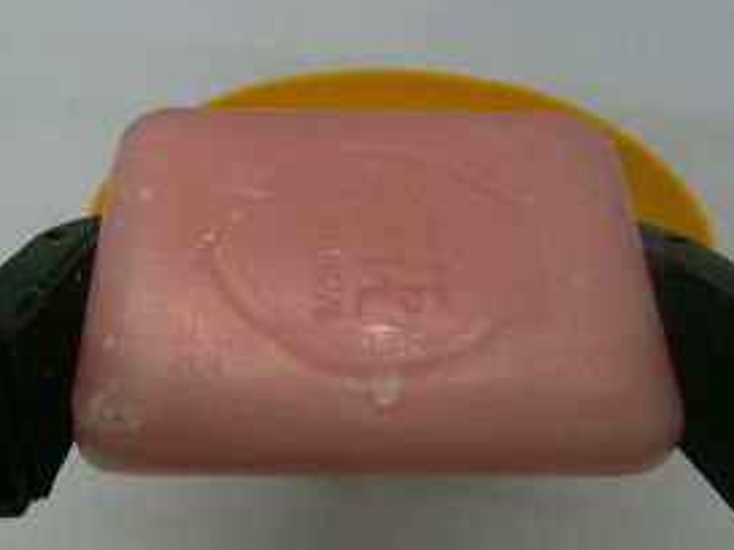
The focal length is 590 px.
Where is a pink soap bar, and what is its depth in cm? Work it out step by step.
Location: (373, 308)
Edge pixels: (93, 290), (652, 293)
Size in the image = √((652 − 93)² + (293 − 290)²) = 559 px
True size ≈ 7.4 cm
Depth = focal length × true size / size in the image = 590 × 7.4 / 559 = 7.8 cm
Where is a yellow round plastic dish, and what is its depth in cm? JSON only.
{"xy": [349, 87], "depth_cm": 13.3}
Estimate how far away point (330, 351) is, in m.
0.07
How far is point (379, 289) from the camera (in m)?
0.07
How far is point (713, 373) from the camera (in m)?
0.07
